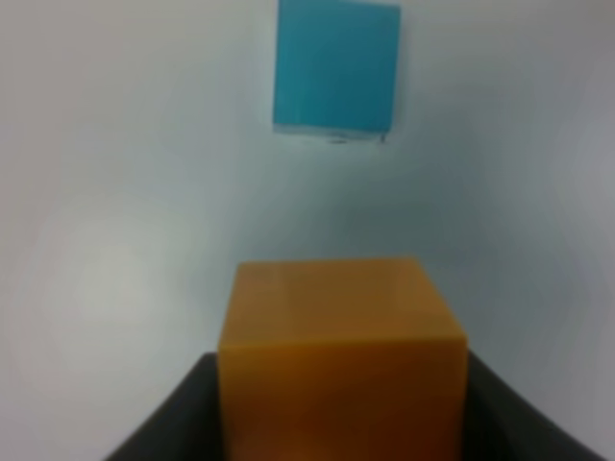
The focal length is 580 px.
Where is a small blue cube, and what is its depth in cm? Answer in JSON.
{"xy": [336, 64], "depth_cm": 19.6}
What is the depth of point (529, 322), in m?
0.249
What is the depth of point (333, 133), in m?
0.216
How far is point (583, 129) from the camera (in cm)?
24.4
